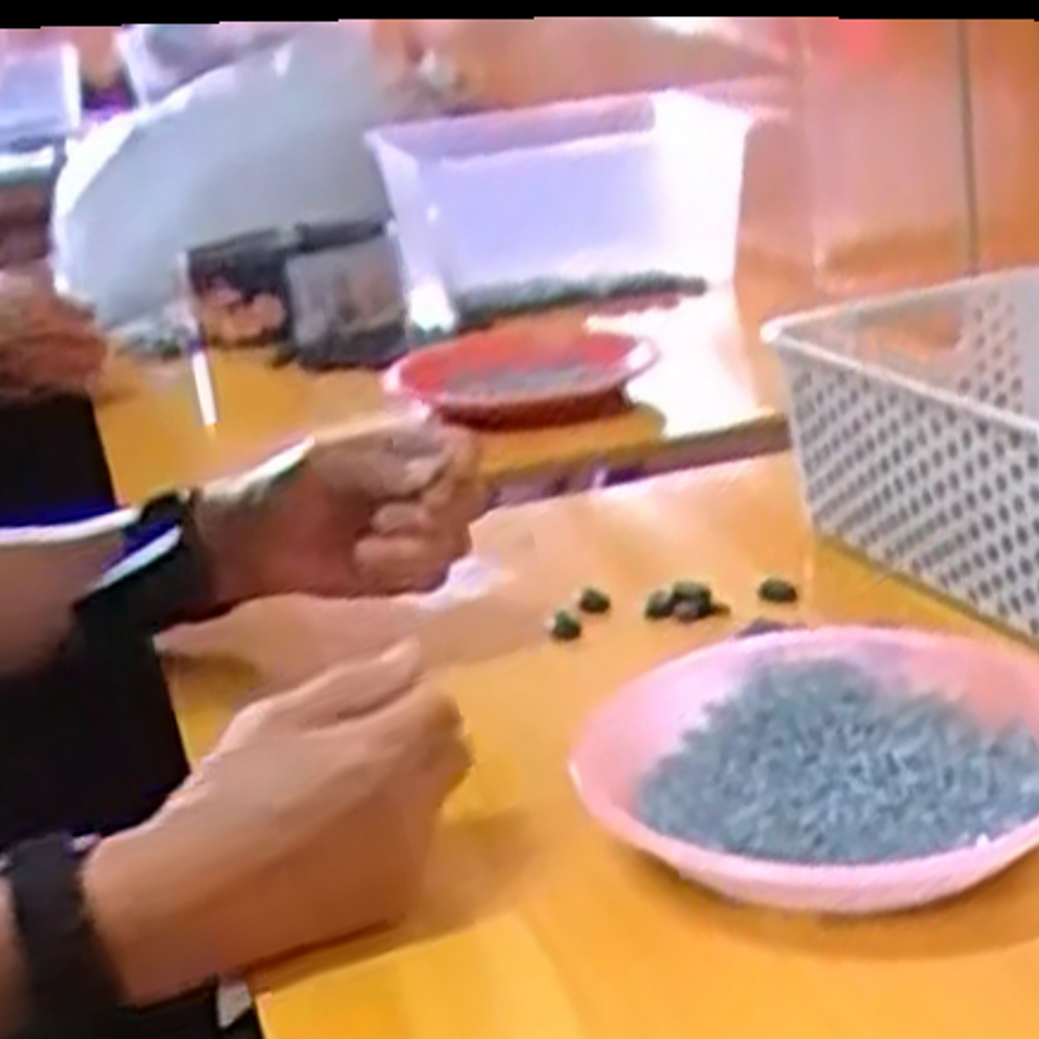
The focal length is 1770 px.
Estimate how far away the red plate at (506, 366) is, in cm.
127.4
